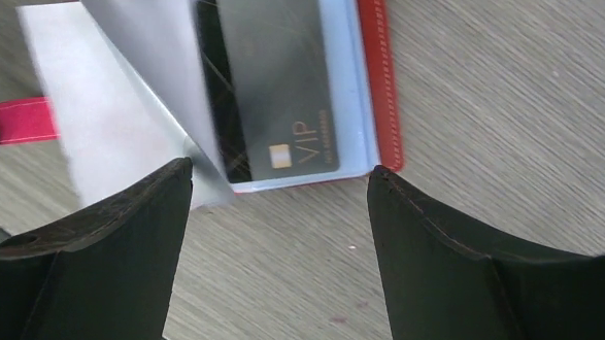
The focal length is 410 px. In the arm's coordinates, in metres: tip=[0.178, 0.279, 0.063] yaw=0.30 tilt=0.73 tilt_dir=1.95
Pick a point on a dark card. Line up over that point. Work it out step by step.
Dark card: pixel (287, 148)
Where the gripper would land: (285, 149)
Offset right in the picture ≈ 0.001 m
Offset up in the picture ≈ 0.001 m
Picture right, in the arm's axes = (cos(yaw), sin(yaw)) = (cos(0.30), sin(0.30)) = (0.955, 0.296)
Picture up, in the arm's axes = (-sin(yaw), cos(yaw)) = (-0.296, 0.955)
Move = offset right · picture right + offset up · picture up = 0.001 · (0.955, 0.296) + 0.001 · (-0.296, 0.955) = (0.001, 0.001) m
Target = tip + move = (0.178, 0.279) + (0.001, 0.001) = (0.179, 0.280) m
Distance to move = √(0.001² + 0.001²) = 0.001 m
Lined up already (within 0.02 m)? 0.001 < 0.02, so yes
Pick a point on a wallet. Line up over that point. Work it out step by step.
Wallet: pixel (307, 45)
Where the gripper would land: (285, 149)
Offset right in the picture ≈ 0.009 m
Offset up in the picture ≈ 0.047 m
Picture right, in the arm's axes = (cos(yaw), sin(yaw)) = (cos(0.30), sin(0.30)) = (0.955, 0.296)
Picture up, in the arm's axes = (-sin(yaw), cos(yaw)) = (-0.296, 0.955)
Move = offset right · picture right + offset up · picture up = 0.009 · (0.955, 0.296) + 0.047 · (-0.296, 0.955) = (-0.005, 0.048) m
Target = tip + move = (0.178, 0.279) + (-0.005, 0.048) = (0.173, 0.327) m
Distance to move = √((-0.005)² + 0.048²) = 0.048 m
Lined up already (within 0.02 m)? 0.048 ≥ 0.02, so no
